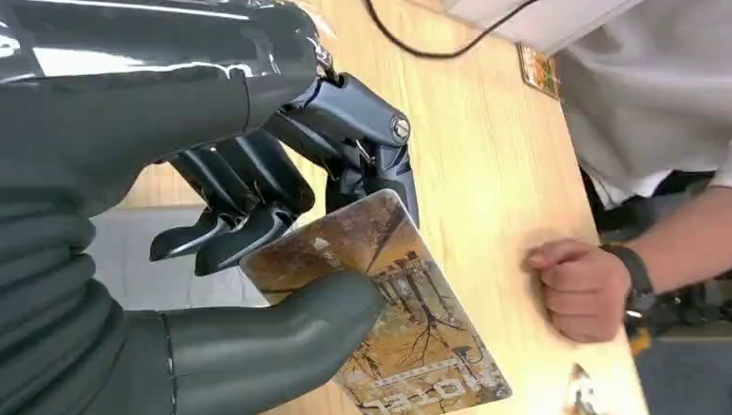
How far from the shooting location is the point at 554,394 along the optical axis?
369mm

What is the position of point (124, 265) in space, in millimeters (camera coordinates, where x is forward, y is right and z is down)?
(178, -104, 25)

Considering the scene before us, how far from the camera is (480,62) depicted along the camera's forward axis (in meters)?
0.430

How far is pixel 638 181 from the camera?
72.5 cm

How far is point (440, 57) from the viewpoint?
0.386 metres

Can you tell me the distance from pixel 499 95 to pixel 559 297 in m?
0.218

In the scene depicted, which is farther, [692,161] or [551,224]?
[692,161]

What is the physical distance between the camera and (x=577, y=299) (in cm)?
36.3

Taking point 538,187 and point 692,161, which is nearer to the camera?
point 538,187

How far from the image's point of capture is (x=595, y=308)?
1.177ft

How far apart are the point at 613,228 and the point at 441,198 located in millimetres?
692

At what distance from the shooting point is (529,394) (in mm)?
347

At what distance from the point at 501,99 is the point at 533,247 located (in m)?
0.162

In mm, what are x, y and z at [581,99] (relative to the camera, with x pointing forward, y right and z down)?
(687, 371, -186)

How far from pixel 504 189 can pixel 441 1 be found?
203mm

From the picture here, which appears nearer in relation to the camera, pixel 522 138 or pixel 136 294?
pixel 136 294

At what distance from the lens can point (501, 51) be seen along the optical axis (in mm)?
460

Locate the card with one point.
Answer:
(385, 315)
